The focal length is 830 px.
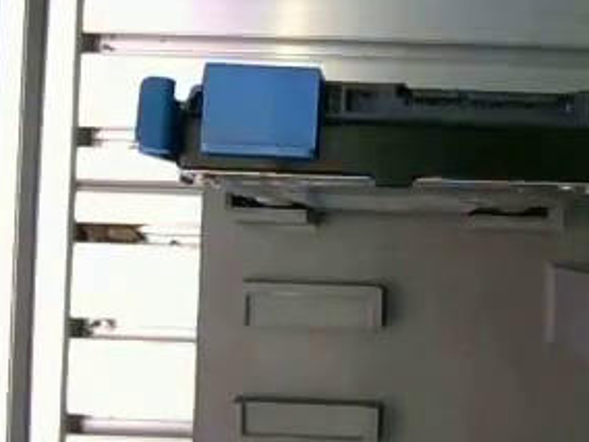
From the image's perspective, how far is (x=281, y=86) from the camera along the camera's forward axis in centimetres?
18.7

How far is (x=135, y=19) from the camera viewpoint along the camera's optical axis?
0.356 m

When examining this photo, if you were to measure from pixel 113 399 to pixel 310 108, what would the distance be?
210 mm

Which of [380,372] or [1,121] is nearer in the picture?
[380,372]

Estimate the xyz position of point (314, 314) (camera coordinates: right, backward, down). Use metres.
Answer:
(0.008, -0.328, 0.037)

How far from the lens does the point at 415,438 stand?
33.0 cm

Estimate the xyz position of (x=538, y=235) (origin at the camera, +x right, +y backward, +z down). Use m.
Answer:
(0.098, -0.324, 0.006)

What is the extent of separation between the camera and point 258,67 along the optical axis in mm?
188

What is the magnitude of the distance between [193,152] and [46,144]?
0.185 metres

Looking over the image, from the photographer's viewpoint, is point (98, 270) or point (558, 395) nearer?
point (558, 395)

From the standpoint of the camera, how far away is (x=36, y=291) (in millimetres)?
359

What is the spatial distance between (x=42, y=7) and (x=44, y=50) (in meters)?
0.019

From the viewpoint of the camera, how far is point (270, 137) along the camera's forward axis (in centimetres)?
18.7

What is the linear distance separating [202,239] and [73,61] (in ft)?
0.308

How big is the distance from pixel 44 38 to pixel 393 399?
0.212 metres

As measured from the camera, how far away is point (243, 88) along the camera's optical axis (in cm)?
18.8

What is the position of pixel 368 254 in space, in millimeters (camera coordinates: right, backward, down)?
(30, -332, 13)

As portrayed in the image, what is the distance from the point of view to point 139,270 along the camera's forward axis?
35.4 centimetres

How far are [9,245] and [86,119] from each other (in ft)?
0.201

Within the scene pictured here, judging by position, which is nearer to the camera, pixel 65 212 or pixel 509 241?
pixel 509 241

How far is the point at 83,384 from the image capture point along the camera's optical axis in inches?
14.01
